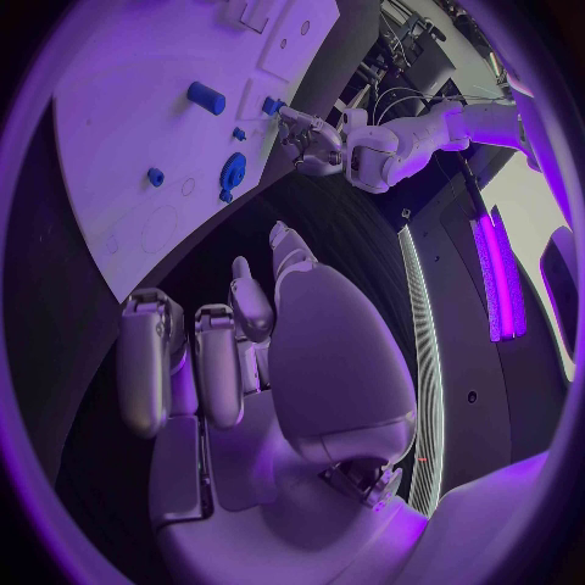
From the viewpoint of this photo, the point at (425, 188) is 6.4 feet away.
A straight line from the point at (425, 188) to the point at (375, 204) would be 3.2 feet long.
In camera coordinates, the point at (389, 287) has a depth of 4.7 feet.
From the camera's viewpoint, the farther of the point at (421, 324) and the point at (375, 204) is the point at (375, 204).
As far as I can tell, the point at (345, 195) is 5.8 feet from the camera.
